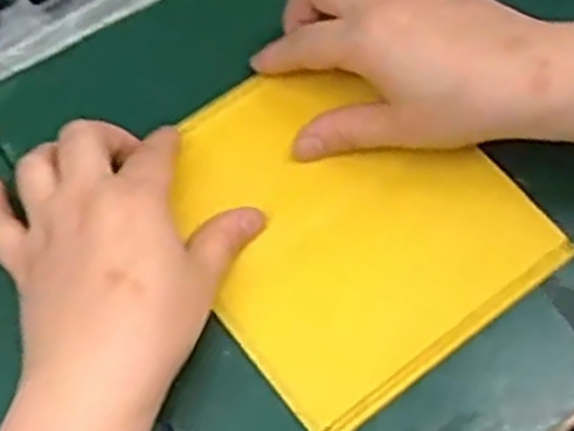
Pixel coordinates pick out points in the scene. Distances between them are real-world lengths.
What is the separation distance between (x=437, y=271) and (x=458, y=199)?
0.038 m

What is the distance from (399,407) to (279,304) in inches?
2.82

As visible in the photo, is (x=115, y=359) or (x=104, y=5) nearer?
(x=115, y=359)

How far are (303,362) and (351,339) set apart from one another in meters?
0.025

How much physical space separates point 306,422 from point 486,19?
0.196 metres

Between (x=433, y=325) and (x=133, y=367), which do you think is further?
(x=433, y=325)

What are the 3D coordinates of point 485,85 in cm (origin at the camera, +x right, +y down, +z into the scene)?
(8.7, -5.7, 39.7)

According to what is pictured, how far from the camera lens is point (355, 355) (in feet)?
1.354

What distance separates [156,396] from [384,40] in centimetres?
18.1

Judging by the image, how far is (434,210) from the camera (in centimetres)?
43.9

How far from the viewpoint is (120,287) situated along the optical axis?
1.175 ft

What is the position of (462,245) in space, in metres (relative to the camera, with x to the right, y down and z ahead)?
(0.083, 0.014, 0.432)

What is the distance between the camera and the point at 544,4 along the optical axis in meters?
0.500

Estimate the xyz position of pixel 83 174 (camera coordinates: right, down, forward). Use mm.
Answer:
(-88, -18, 393)

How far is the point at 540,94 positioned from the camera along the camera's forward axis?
0.392m

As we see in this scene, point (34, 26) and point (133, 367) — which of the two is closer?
point (133, 367)

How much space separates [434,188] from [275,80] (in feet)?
0.321

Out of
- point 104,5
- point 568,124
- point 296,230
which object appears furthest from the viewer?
point 104,5

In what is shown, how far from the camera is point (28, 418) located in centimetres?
34.0

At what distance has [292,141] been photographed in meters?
0.453

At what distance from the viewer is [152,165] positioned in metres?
0.410

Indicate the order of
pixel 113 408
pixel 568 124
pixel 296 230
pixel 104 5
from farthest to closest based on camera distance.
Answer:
pixel 104 5, pixel 296 230, pixel 568 124, pixel 113 408

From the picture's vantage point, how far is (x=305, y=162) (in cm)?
45.1
